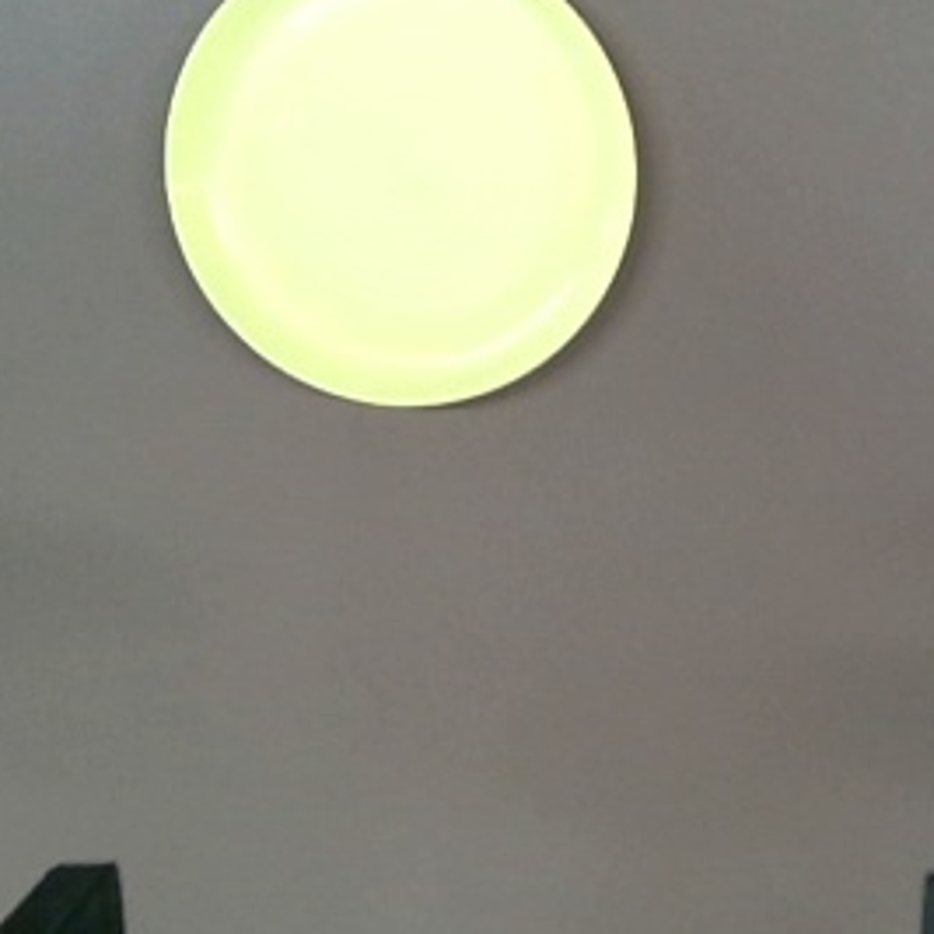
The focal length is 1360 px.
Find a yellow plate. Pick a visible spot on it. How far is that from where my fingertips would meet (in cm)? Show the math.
Where the fingertips would meet: at (538, 907), depth ≈ 16.4 cm
Yellow plate: at (404, 162), depth ≈ 53.9 cm
Forward = object depth − fingertip depth = 53.9 − 16.4 = 37.5 cm
Right of the fingertips ≈ -7.8 cm
Down from the fingertips ≈ -16.0 cm
Distance = √(forward² + right² + down²) = √(37.5² + (-7.8)² + (-16.0)²) = 41.5 cm
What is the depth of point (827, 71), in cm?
53.0
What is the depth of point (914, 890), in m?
0.60
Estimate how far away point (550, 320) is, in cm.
54.6
